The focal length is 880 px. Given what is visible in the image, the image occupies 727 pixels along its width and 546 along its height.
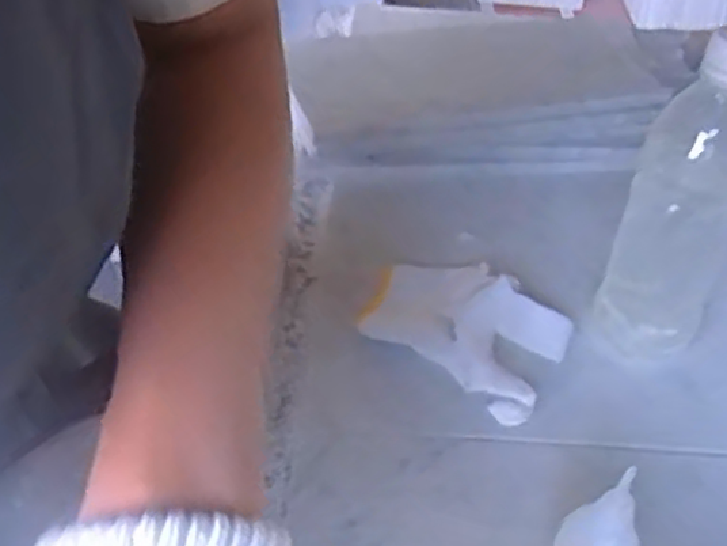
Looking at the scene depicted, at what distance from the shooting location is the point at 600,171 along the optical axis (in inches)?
28.27

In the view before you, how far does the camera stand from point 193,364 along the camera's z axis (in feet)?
0.89

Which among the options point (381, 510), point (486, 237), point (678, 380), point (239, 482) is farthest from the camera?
point (486, 237)

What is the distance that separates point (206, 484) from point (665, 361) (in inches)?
14.97

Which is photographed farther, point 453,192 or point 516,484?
point 453,192

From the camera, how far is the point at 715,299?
58.2 centimetres

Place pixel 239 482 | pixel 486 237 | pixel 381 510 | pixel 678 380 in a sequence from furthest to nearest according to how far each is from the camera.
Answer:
pixel 486 237 → pixel 678 380 → pixel 381 510 → pixel 239 482

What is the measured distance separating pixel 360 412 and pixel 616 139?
1.105ft

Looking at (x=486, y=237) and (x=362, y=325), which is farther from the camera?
(x=486, y=237)

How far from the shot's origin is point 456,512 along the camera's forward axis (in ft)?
1.52

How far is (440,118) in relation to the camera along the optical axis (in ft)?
2.25

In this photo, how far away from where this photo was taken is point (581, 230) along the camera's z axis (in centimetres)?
68.7

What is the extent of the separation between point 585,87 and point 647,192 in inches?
9.31

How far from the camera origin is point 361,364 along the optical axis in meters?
0.54

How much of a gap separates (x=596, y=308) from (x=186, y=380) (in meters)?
0.36

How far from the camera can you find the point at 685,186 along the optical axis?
49.1 cm

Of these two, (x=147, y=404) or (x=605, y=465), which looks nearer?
(x=147, y=404)

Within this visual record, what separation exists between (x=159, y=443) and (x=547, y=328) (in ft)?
1.13

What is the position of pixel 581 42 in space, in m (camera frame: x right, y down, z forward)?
(0.197, -0.207, 0.793)

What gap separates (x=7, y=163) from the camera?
205 mm

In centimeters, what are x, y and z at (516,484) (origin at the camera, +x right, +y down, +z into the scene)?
(8.4, 11.6, 48.2)

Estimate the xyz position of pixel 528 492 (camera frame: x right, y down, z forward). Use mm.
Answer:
(90, 120, 478)
